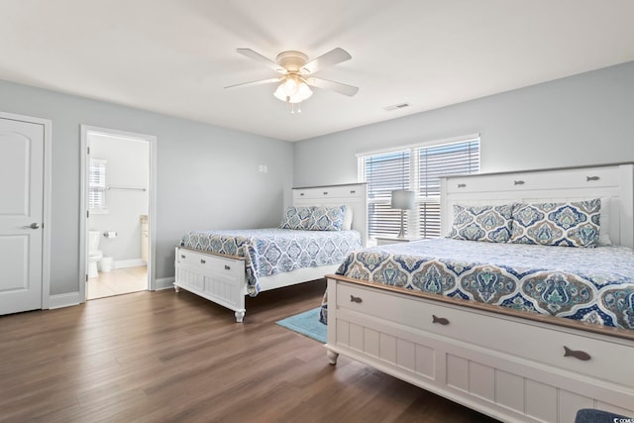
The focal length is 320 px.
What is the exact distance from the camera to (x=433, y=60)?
9.11 ft

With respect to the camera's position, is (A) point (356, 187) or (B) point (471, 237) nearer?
(B) point (471, 237)

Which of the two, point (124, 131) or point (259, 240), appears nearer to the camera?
point (259, 240)

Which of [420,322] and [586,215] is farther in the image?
[586,215]

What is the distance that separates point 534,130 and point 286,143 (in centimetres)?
387

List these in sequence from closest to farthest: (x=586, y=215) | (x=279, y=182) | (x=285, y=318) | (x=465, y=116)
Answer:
(x=586, y=215) → (x=285, y=318) → (x=465, y=116) → (x=279, y=182)

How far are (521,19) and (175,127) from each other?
4.10 m

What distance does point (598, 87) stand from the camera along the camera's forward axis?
2.98 meters

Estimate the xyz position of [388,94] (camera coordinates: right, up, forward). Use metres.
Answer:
(0.81, 1.31, 3.58)

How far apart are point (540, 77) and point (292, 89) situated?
8.05 ft

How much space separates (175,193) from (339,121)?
2547mm

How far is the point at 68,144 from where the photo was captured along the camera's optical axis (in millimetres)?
3615

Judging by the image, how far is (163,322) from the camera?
10.1 ft

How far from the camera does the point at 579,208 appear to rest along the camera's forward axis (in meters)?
2.64

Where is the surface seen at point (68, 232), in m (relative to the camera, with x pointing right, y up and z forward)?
(-2.82, -0.24, 3.62)

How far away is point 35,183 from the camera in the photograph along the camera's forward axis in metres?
3.39

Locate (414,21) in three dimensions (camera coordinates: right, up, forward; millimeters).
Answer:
(672, 1309, 2193)

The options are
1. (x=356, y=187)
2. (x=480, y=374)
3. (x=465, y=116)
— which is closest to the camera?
(x=480, y=374)

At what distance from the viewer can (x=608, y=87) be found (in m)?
2.93

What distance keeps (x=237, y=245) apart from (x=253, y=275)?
391mm

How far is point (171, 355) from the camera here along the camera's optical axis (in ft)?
7.80

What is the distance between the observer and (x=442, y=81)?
3.22 metres

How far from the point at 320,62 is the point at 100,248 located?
536 cm
